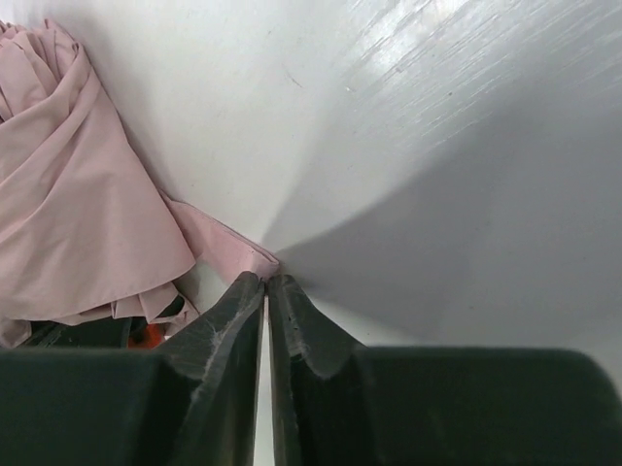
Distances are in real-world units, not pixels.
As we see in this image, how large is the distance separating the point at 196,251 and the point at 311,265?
58mm

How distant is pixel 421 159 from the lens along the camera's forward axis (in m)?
0.099

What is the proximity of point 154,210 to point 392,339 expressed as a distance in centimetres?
9.7

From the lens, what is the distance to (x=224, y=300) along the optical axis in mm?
111

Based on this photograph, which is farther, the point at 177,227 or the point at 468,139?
the point at 177,227

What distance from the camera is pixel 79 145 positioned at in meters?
0.134

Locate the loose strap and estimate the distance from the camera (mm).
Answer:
(225, 249), 161 mm

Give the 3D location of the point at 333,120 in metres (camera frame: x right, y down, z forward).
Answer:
(0.006, -0.028, 0.106)

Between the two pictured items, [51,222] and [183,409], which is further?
[51,222]

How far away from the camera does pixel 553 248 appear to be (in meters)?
0.093

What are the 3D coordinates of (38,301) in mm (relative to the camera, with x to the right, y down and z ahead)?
(-96, 24, 138)

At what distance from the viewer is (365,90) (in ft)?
0.317

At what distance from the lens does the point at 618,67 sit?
71 mm

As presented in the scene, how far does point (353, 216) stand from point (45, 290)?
10.8 centimetres

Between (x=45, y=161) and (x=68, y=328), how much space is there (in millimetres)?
77

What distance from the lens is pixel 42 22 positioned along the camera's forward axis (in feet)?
0.507

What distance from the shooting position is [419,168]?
0.100m

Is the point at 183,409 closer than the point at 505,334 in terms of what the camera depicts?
Yes
